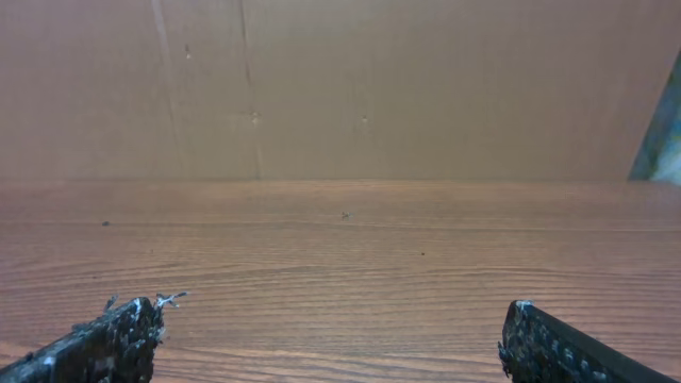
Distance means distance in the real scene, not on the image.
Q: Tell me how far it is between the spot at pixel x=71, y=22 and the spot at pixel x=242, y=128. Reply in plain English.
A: The distance is about 311 mm.
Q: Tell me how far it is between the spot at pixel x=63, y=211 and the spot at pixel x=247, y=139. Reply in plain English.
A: The distance is about 312 mm.
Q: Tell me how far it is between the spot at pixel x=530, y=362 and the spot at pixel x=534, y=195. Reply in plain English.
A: The distance is about 553 mm.
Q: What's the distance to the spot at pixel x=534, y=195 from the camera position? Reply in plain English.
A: Maybe 561 mm.
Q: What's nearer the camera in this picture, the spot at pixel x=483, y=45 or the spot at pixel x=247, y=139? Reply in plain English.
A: Pretty sure it's the spot at pixel x=483, y=45.
